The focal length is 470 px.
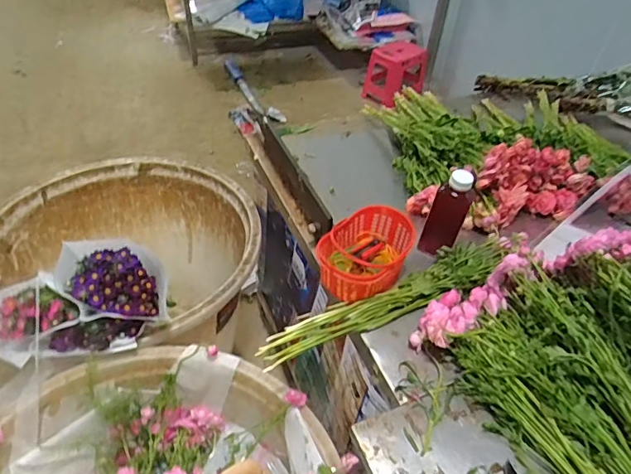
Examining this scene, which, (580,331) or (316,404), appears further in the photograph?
(316,404)

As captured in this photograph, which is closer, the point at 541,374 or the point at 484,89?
the point at 541,374

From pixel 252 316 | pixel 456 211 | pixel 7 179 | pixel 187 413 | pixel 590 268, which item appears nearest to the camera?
pixel 590 268

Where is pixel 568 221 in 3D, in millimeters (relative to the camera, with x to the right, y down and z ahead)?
(620, -38, 1143)

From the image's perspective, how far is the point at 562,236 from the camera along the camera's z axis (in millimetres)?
1155

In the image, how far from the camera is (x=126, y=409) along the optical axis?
3.377ft

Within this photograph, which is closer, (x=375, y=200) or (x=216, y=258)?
(x=375, y=200)

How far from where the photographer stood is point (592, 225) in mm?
1136

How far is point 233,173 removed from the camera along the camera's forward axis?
2.445 meters

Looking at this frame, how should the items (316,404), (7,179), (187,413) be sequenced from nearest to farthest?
1. (187,413)
2. (316,404)
3. (7,179)

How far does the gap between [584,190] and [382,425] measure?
2.669 ft

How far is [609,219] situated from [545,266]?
41.1 cm

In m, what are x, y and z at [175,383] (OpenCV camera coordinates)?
(-0.312, 0.325, 1.035)

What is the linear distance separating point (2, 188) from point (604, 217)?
2.498m

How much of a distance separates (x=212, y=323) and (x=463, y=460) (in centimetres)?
74.3

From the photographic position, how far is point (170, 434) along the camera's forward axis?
109.3 centimetres

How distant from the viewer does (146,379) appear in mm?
1015

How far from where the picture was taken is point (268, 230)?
1430mm

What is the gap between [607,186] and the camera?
117.7cm

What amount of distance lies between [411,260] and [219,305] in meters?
0.461

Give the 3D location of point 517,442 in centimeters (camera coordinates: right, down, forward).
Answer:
(30.7, 31.3, 71.0)

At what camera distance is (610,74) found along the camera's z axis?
1.679 m

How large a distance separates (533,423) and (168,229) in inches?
52.73
